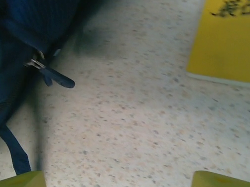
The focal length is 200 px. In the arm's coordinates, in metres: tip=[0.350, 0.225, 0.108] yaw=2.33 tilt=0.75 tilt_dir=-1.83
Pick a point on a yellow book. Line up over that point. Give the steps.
Yellow book: pixel (239, 32)
Where the gripper would land: (164, 161)
Offset right in the image ≈ 0.067 m
Offset up in the image ≈ 0.100 m
Image right, in the arm's axes = (cos(yaw), sin(yaw)) = (cos(2.33), sin(2.33)) = (-0.688, 0.725)
Image up, in the arm's axes = (-sin(yaw), cos(yaw)) = (-0.725, -0.688)
Move = offset right · image right + offset up · image up = 0.067 · (-0.688, 0.725) + 0.100 · (-0.725, -0.688) = (-0.119, -0.020) m
Target = tip + move = (0.350, 0.225) + (-0.119, -0.020) = (0.231, 0.205) m
Distance to move = √((-0.119)² + (-0.020)²) = 0.121 m
Already lined up (within 0.02 m)? 0.121 ≥ 0.02, so no
